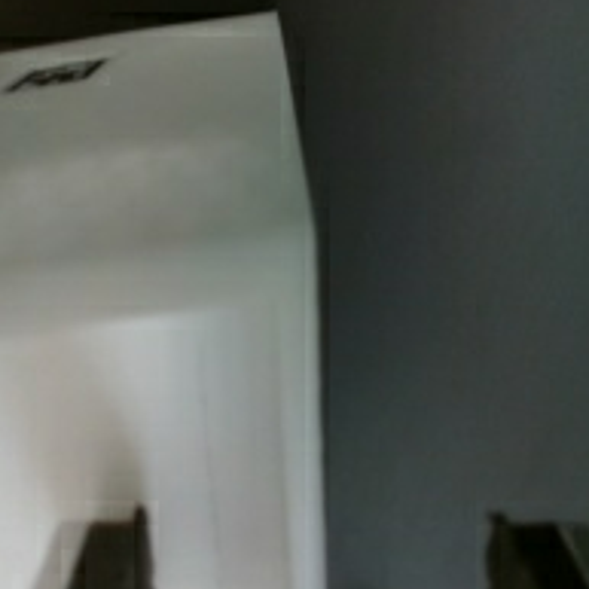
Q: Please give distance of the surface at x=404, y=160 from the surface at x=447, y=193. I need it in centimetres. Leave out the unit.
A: 1.8
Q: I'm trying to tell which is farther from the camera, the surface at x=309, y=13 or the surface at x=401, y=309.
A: surface at x=401, y=309
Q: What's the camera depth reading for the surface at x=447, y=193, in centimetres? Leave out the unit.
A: 17.8
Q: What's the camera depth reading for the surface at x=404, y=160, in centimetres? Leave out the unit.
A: 17.4
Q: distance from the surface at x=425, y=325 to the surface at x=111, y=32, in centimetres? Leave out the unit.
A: 12.8
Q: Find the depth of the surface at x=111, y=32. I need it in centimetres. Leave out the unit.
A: 15.9
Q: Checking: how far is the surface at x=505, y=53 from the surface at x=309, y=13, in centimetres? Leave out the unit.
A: 6.8
